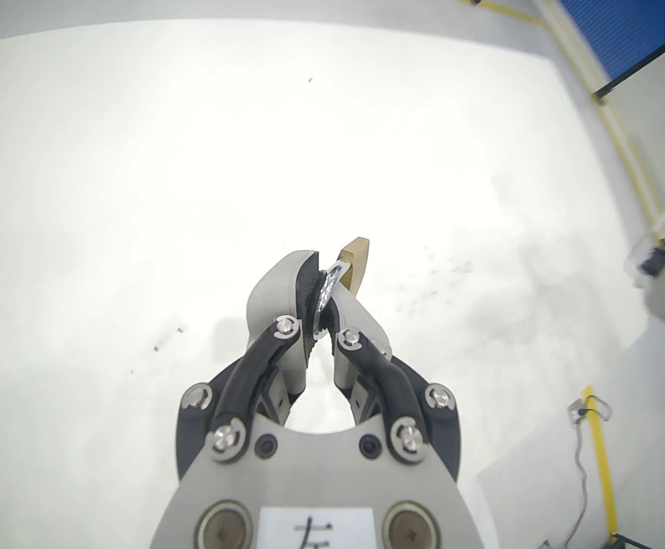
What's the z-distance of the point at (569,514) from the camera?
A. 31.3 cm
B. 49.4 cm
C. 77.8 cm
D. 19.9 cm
A
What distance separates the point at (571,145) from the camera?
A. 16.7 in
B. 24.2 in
A
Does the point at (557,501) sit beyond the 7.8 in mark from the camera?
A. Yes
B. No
A
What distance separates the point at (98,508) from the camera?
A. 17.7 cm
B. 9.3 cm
A
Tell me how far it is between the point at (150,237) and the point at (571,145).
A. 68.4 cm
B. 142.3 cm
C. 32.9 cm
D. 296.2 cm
A
